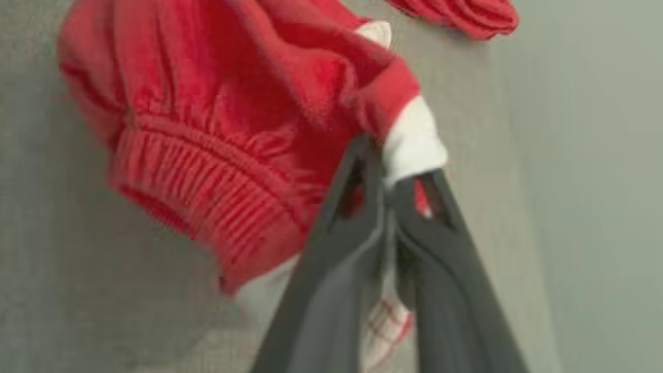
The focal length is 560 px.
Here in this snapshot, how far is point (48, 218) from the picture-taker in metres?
0.204

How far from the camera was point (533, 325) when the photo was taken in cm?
37.6

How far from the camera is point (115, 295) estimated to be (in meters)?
0.210

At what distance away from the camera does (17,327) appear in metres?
0.190

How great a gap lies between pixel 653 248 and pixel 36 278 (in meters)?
0.611

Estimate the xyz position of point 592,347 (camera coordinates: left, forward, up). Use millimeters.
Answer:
(-298, 646, -183)

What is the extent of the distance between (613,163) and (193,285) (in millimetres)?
581

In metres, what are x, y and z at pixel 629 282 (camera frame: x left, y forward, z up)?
(-0.334, 0.621, -0.108)

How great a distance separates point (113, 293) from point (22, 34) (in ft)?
0.350

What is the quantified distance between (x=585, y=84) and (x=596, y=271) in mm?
234

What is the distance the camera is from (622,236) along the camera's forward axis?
63.2 centimetres

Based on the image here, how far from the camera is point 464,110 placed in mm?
390

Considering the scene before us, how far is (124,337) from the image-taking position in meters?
0.207

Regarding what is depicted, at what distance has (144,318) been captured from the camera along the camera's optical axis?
0.213m

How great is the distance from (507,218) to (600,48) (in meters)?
0.417

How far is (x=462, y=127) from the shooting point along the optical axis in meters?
0.382

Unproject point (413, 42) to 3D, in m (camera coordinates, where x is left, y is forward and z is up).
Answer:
(-0.056, 0.370, 0.098)

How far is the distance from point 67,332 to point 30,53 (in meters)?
0.105
